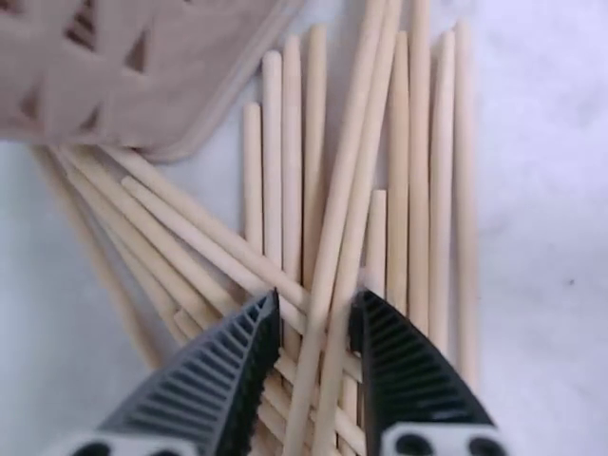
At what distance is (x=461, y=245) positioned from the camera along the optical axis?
0.132 meters

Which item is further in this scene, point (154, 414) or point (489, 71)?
point (489, 71)

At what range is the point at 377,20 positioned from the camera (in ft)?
0.407

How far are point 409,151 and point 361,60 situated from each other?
0.101ft

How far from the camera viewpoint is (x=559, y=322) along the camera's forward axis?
13.3cm

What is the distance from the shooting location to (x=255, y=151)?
14.1 centimetres

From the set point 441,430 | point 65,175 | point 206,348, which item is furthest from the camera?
point 65,175

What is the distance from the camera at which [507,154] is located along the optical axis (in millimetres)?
130

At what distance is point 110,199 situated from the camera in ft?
0.458

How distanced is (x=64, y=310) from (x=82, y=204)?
0.038 meters

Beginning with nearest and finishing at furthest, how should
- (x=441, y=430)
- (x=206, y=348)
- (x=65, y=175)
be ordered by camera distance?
(x=441, y=430) < (x=206, y=348) < (x=65, y=175)

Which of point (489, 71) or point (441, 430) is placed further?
point (489, 71)

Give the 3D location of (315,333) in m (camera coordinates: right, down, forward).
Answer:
(0.003, 0.032, 0.134)

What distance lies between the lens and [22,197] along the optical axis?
0.146 m

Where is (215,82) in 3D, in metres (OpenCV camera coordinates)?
(-0.028, -0.046, 0.134)

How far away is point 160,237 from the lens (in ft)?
0.460

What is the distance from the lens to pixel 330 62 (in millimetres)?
137

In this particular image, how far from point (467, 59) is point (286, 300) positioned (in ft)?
0.299

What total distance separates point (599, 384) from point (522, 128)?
8.4cm

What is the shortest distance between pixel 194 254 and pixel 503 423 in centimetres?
11.5

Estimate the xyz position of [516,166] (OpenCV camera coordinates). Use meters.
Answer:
(0.064, -0.019, 0.130)

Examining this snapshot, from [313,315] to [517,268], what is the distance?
0.211 ft
